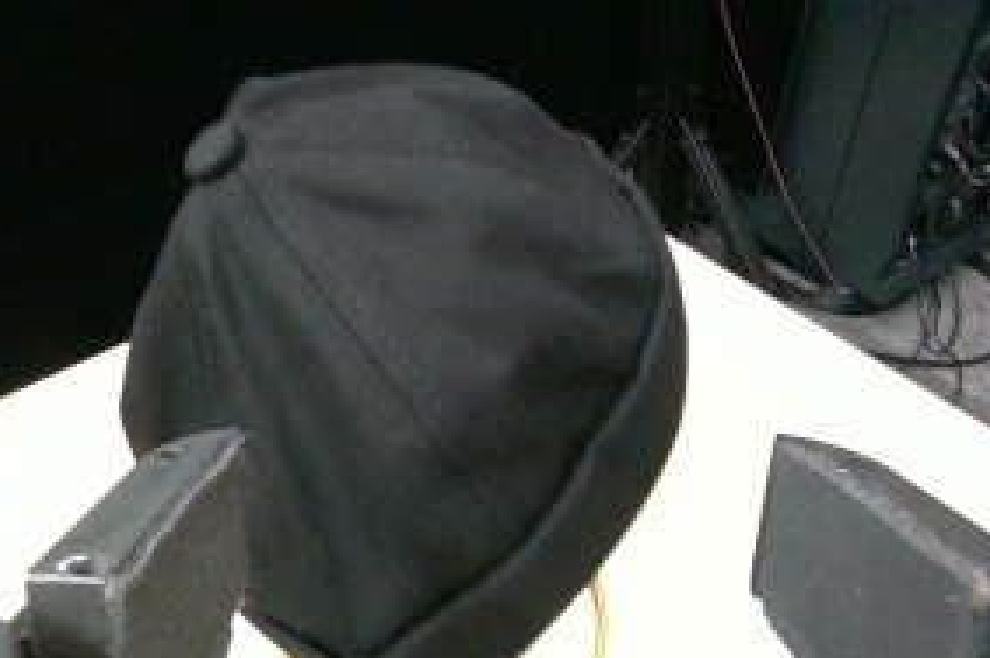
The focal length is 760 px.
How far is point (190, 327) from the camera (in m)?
0.189
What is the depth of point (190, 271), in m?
0.185
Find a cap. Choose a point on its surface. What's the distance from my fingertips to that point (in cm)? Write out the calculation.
Where the fingertips would meet: pixel (485, 464), depth: about 11.2 cm
Cap: pixel (421, 351), depth: about 16.9 cm
Forward = object depth - fingertip depth = 16.9 - 11.2 = 5.7 cm
Right of the fingertips: about -1.0 cm
Down from the fingertips: about -2.2 cm
Straight-line distance = sqrt(forward^2 + right^2 + down^2) = sqrt(5.7^2 + (-1.0)^2 + (-2.2)^2) = 6.2 cm
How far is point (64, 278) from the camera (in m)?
1.129
